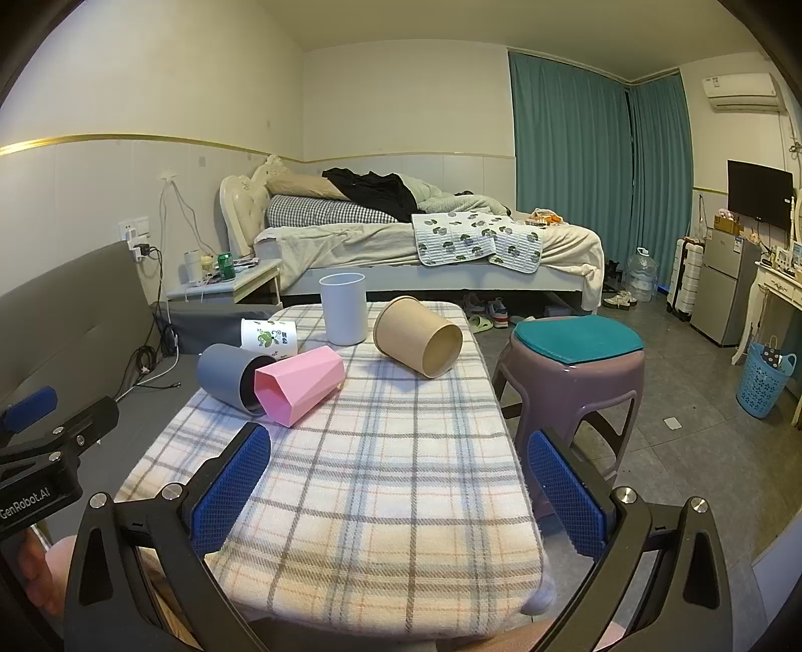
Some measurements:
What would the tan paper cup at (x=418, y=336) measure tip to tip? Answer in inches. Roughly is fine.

Probably 5 in.

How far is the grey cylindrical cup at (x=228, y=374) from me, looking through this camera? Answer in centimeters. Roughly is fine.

Roughly 30 cm.

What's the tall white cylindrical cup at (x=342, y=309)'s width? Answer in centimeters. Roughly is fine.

Around 7 cm across.

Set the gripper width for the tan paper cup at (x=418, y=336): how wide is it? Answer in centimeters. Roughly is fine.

Maybe 8 cm.

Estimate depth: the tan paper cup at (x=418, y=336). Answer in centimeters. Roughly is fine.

36 cm or so.

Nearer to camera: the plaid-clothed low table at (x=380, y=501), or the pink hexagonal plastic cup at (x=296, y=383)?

The plaid-clothed low table is closest.

